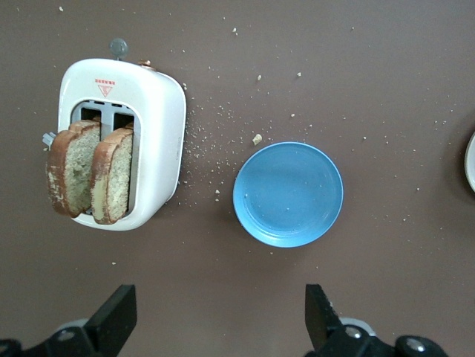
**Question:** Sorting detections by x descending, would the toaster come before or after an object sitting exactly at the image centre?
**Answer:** after

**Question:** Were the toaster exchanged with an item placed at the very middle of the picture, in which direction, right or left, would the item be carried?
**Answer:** left

